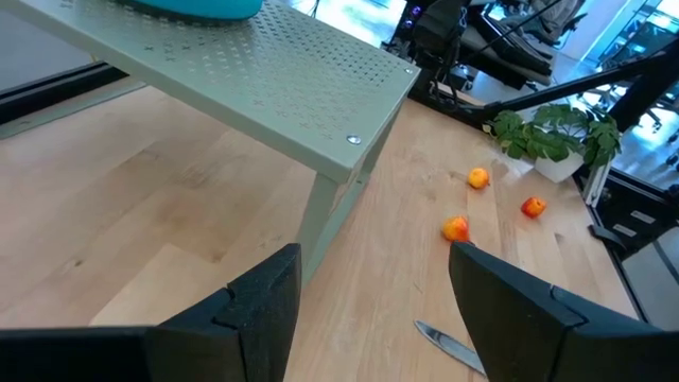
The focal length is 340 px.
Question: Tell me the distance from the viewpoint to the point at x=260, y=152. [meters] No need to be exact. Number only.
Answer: 0.42

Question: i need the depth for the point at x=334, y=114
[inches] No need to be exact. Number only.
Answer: 9

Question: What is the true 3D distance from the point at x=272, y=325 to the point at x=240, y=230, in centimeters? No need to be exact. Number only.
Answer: 26

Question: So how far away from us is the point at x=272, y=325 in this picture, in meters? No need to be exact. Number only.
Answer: 0.08

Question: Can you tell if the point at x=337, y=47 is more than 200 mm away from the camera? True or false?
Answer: True.

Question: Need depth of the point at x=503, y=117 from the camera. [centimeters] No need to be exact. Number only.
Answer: 65

